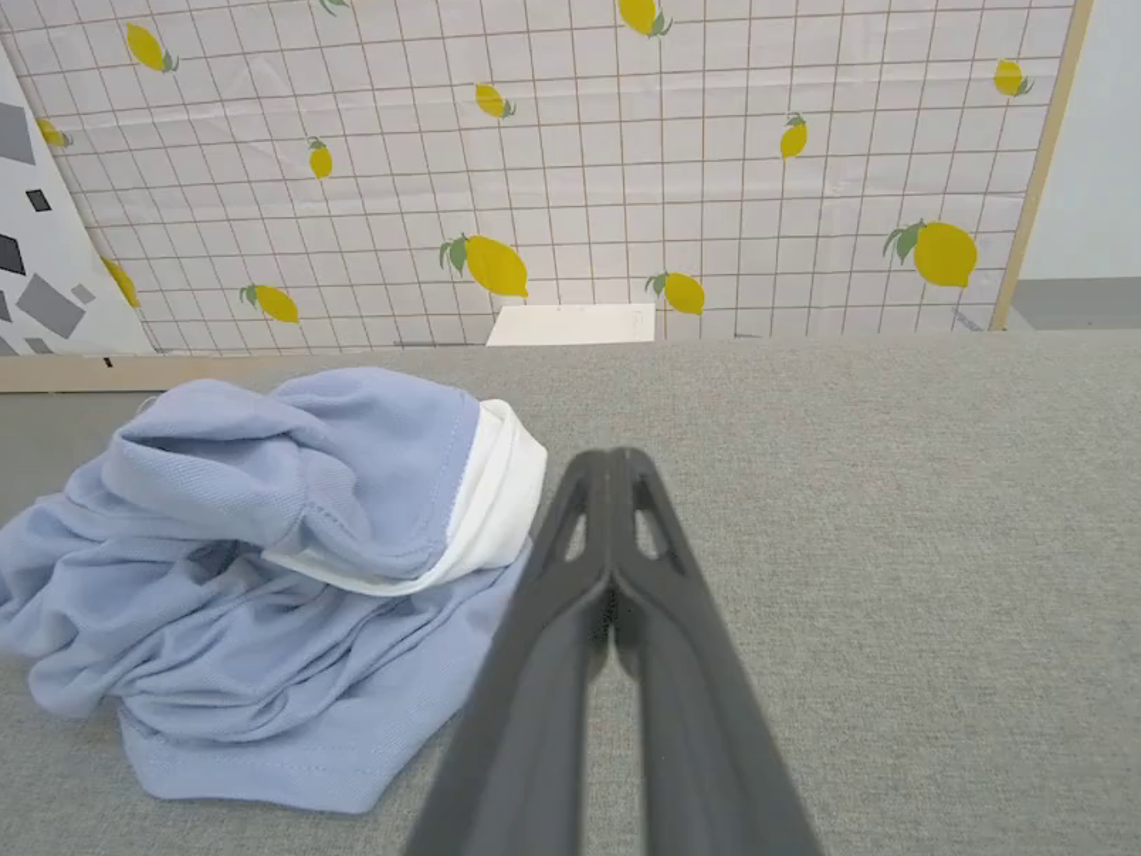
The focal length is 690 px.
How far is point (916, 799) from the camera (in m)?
0.201
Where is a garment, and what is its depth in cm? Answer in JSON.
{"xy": [247, 589], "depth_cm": 22.8}
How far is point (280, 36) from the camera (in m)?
0.786
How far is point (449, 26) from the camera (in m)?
0.769
